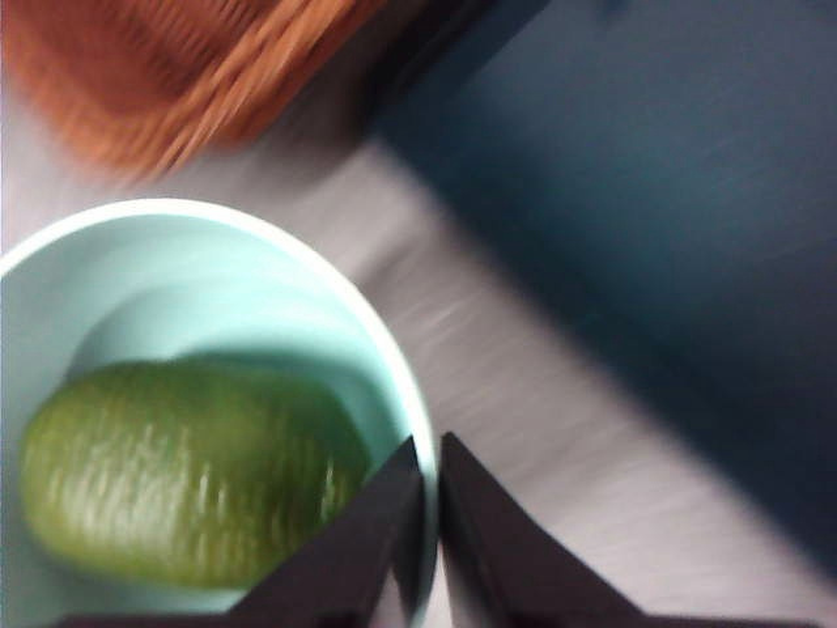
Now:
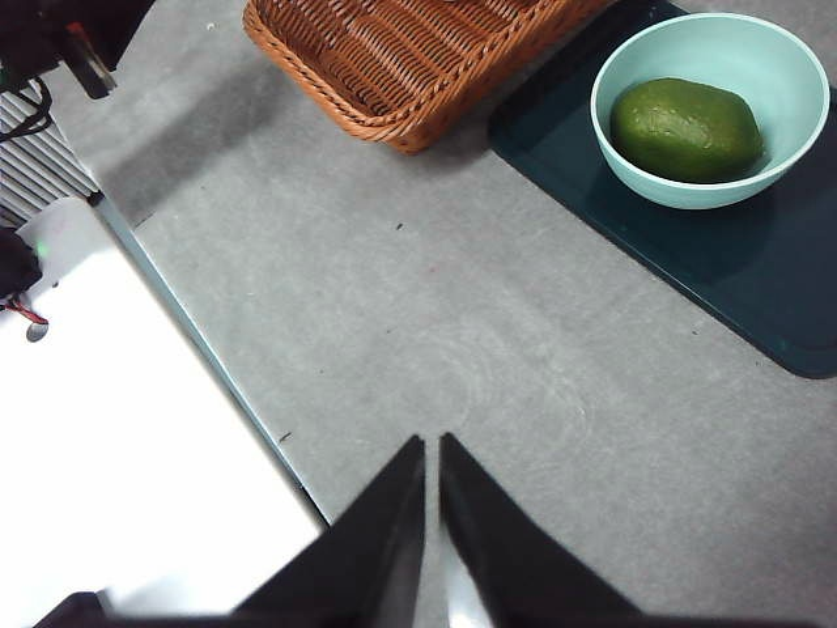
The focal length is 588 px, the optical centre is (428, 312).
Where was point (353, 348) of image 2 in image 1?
hidden
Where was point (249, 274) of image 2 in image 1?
out of view
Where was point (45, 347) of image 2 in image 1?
out of view
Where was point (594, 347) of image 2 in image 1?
hidden
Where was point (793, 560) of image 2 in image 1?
out of view
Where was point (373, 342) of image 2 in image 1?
hidden
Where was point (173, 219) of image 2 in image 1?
out of view
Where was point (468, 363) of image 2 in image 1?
hidden
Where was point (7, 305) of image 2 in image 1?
out of view
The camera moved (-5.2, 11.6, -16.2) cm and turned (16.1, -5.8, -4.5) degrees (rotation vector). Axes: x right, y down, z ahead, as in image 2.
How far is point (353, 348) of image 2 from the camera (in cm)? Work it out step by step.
In image 1: hidden, so can't triangulate
Estimated depth ≈ 37.6 cm
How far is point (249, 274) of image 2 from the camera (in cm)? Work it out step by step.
In image 1: out of view, so can't triangulate
Estimated depth ≈ 41.9 cm
